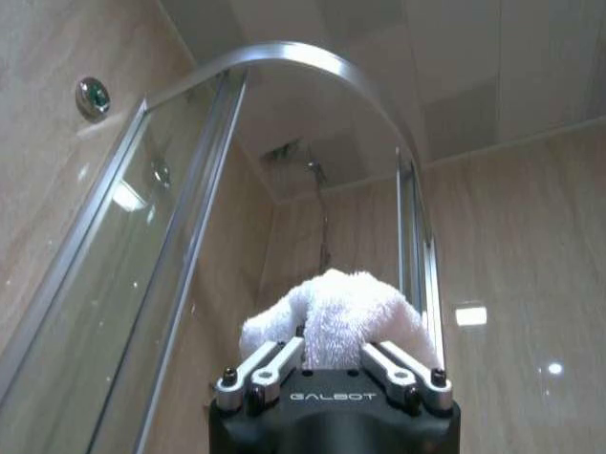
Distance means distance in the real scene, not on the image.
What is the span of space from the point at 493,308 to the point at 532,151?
0.601 metres

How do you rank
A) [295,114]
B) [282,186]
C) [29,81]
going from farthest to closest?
[282,186] > [295,114] > [29,81]

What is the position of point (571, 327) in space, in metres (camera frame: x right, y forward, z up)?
(0.857, 0.975, -0.241)

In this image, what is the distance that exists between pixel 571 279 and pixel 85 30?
1698 millimetres

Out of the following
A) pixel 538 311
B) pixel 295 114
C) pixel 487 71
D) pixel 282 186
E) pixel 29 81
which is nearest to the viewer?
pixel 29 81

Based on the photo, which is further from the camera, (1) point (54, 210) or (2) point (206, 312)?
(2) point (206, 312)

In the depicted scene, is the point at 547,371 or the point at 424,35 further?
the point at 424,35

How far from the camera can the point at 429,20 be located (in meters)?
1.133

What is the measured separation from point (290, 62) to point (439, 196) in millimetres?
875

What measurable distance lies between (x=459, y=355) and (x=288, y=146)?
102.5 cm

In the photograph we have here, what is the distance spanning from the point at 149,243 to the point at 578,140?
167.4 centimetres

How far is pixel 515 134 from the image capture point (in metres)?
1.355

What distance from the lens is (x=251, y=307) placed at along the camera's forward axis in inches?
60.79

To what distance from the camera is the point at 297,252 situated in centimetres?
163.7

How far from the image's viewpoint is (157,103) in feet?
3.569

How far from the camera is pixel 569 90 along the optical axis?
1207 mm

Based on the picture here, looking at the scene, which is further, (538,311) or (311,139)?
(311,139)

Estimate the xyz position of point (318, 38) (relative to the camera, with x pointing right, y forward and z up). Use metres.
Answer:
(0.063, 1.230, 0.556)

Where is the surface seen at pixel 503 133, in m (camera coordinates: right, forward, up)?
(0.885, 1.360, 0.310)

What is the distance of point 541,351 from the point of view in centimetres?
98.3

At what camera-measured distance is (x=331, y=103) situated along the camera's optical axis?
1.393m

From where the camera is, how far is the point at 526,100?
1.257 meters

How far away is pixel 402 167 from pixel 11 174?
1.087 meters
